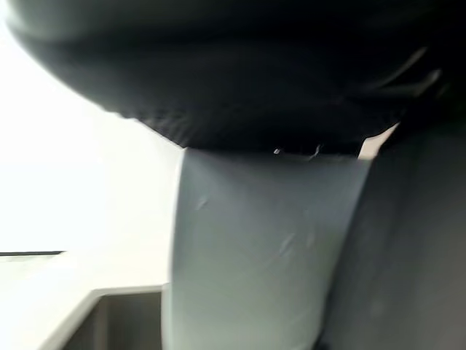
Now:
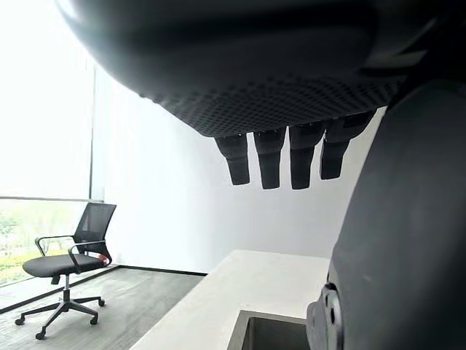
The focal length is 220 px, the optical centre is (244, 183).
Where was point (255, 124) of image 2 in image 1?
on the gripper
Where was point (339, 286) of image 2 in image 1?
on the gripper
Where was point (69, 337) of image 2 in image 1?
out of view
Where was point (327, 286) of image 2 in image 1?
on the gripper
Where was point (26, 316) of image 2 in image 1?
out of view
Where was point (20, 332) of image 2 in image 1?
out of view
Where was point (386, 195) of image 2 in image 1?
on the gripper
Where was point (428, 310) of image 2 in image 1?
on the gripper
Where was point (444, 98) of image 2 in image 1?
on the gripper
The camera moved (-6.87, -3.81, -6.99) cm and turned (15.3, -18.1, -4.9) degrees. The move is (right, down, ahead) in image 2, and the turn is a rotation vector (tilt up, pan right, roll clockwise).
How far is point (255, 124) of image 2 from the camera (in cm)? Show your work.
Match in image 1: it moves with the camera, so can't triangulate
Depth by eye ≈ 7.8 cm
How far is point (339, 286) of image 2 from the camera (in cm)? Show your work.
Match in image 1: it moves with the camera, so can't triangulate
Depth by eye ≈ 7.5 cm
